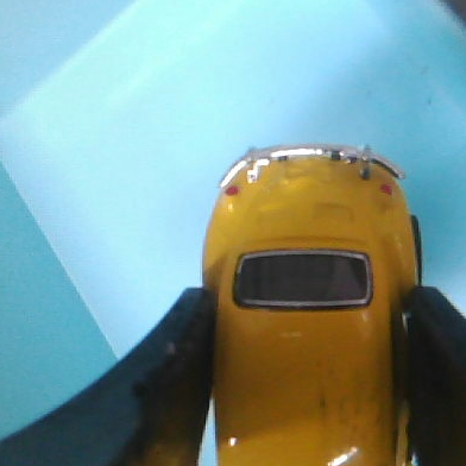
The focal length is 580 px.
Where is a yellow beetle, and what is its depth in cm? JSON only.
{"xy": [303, 350], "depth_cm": 10.1}
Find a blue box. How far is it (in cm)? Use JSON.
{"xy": [108, 87], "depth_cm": 31.4}
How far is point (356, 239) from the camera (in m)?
0.11
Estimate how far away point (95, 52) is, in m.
0.32
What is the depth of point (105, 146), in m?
0.31
